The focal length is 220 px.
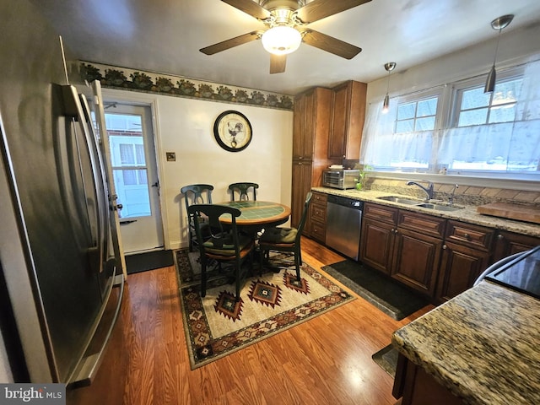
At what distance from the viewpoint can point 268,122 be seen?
3619mm

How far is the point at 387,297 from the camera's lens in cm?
214

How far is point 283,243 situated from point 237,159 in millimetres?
1746

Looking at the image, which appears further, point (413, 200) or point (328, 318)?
point (413, 200)

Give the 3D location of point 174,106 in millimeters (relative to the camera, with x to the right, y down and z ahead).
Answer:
(-1289, -1289, 2949)

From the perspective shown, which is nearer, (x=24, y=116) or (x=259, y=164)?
(x=24, y=116)

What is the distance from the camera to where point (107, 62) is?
2.53 m

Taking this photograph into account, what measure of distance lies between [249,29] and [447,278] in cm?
270

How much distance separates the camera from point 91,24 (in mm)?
1774

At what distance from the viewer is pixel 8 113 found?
1.42ft

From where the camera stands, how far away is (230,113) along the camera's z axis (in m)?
3.29

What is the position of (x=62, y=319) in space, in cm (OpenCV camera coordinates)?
(-52, 29, 55)

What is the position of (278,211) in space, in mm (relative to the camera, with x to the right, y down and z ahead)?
(100, 100, 2465)

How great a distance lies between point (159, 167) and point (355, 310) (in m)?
2.87

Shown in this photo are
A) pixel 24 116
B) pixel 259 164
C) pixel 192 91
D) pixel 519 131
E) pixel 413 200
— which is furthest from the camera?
pixel 259 164

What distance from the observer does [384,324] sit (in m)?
1.81

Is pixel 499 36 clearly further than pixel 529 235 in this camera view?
Yes

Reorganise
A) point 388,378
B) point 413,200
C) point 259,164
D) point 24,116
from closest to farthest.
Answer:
point 24,116
point 388,378
point 413,200
point 259,164

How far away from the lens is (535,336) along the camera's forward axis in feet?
1.74

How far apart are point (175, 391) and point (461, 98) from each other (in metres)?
3.45

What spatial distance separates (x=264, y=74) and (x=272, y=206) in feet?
5.57

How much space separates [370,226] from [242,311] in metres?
1.68

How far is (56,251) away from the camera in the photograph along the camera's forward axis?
1.84 feet
